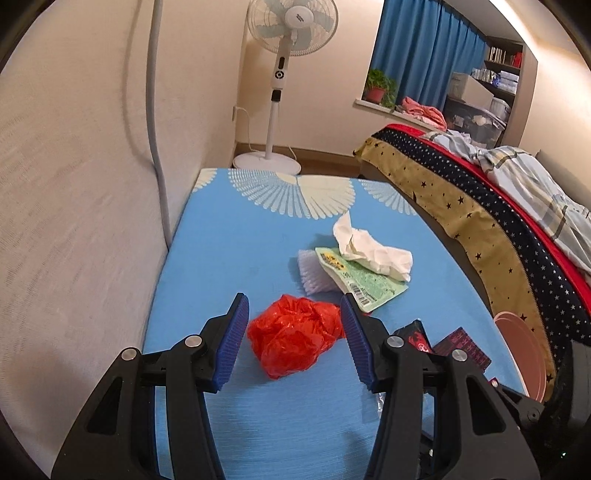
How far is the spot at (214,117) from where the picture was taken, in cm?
approx. 50.9 centimeters
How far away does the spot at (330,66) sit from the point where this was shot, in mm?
approx. 1081 millimeters
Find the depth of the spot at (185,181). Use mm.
approx. 324 millimeters
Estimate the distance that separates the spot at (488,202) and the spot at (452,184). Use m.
approx. 0.154 meters
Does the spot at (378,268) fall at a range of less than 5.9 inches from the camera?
no
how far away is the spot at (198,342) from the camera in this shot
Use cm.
approx. 7.2 centimeters
